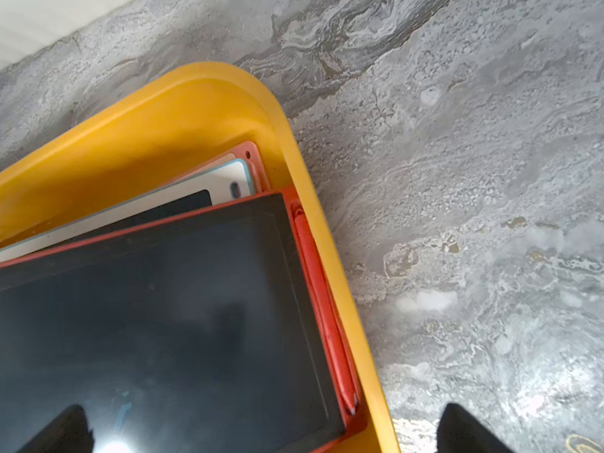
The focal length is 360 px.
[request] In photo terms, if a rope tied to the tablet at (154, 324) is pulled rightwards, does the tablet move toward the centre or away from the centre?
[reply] Toward the centre.
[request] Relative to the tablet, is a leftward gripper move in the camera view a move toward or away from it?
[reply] Toward.
